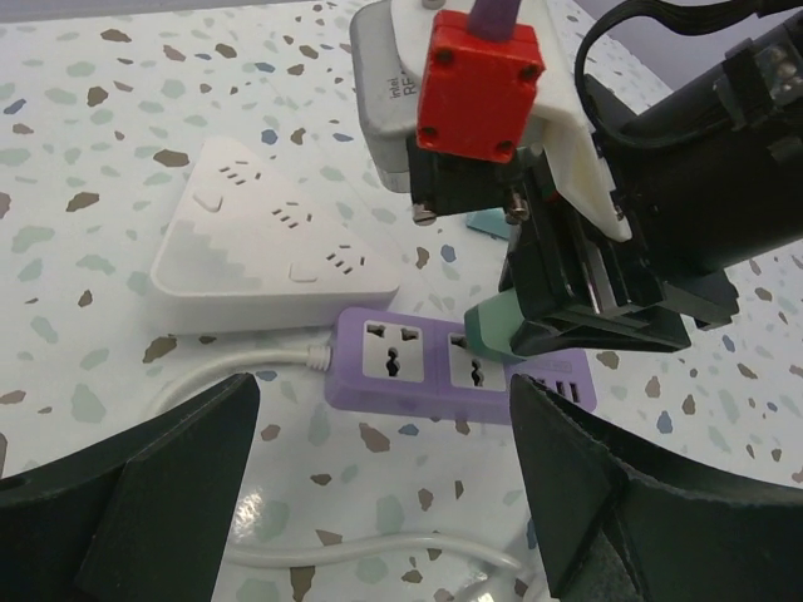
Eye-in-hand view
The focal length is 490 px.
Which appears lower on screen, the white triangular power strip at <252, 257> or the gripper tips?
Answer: The gripper tips.
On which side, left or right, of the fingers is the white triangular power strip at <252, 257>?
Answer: Left.
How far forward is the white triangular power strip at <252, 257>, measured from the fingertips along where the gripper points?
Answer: 4.2 in.
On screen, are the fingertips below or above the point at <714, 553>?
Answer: Above.
